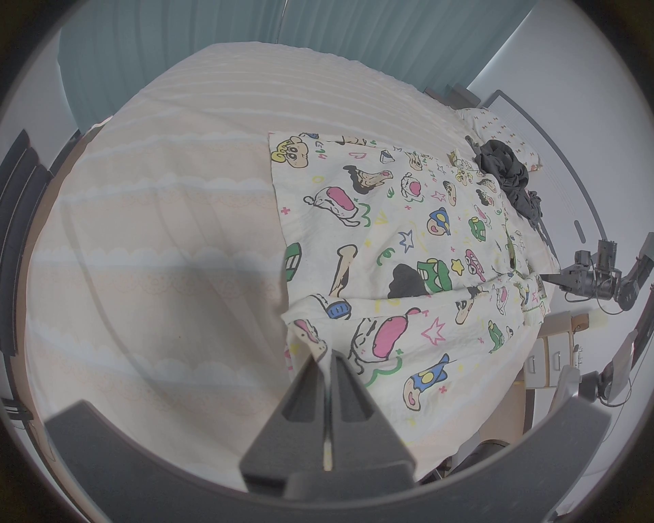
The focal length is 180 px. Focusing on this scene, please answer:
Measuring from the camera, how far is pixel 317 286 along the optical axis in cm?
10.4

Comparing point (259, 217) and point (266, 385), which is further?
point (259, 217)

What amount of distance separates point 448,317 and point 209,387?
181mm

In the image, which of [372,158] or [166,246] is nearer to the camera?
[166,246]

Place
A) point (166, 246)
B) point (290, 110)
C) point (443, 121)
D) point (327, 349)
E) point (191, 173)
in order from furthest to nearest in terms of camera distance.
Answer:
point (443, 121) → point (290, 110) → point (191, 173) → point (166, 246) → point (327, 349)

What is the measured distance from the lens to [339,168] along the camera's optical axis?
181 millimetres

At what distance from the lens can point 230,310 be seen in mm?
105

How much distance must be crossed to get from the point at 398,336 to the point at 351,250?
67mm

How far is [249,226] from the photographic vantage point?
0.429ft

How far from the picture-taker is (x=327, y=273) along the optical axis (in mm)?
110

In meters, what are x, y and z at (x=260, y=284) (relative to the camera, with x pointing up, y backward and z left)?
(-0.016, -0.117, 0.045)

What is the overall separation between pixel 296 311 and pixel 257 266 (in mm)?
49

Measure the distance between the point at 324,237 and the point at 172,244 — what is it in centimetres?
11.6

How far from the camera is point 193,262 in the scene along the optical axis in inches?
4.23

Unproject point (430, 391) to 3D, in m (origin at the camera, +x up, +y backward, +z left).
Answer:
(-0.101, -0.105, -0.081)

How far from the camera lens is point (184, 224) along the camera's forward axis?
115 millimetres

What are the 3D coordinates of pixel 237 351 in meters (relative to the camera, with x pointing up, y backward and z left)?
(-0.057, -0.096, 0.056)

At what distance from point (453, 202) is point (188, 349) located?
1.215 ft

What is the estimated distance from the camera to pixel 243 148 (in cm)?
16.0

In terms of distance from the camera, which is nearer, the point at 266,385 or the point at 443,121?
the point at 266,385

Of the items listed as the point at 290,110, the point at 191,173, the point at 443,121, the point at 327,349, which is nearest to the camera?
the point at 327,349

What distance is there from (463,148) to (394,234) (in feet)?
2.019

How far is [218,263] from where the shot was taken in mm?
113
